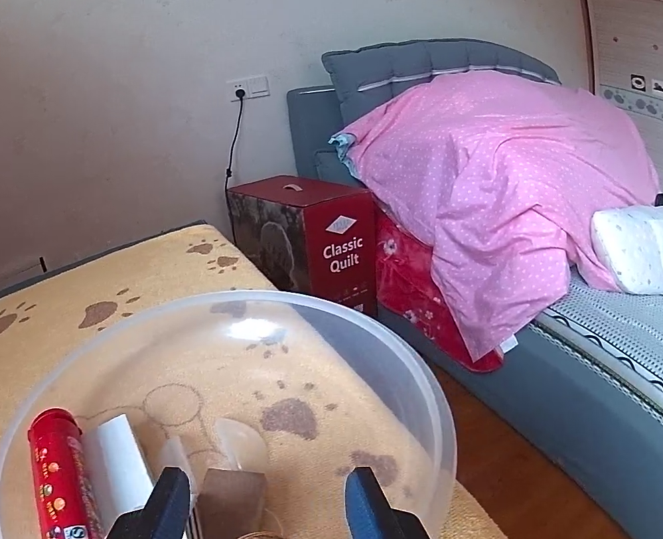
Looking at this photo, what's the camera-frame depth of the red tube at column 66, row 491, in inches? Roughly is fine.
5
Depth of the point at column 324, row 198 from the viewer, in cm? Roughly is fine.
127
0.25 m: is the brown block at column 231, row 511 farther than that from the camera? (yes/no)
no
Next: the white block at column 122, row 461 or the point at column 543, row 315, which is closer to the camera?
white block at column 122, row 461
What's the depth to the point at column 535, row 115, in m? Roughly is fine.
1.13
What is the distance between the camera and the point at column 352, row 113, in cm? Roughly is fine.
157
